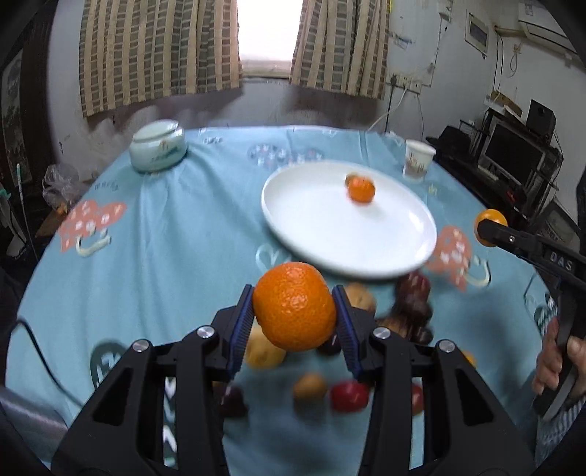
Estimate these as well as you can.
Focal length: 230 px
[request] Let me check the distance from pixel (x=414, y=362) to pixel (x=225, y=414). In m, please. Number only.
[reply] 0.144
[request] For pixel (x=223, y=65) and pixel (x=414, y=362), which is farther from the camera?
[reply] pixel (x=223, y=65)
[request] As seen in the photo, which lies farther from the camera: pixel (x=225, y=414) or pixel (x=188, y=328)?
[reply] pixel (x=188, y=328)
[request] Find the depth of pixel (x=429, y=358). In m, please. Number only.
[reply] 0.061
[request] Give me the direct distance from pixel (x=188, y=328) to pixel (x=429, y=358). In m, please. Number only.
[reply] 0.197
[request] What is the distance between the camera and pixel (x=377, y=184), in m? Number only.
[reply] 0.383
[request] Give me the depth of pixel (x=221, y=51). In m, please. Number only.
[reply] 0.672
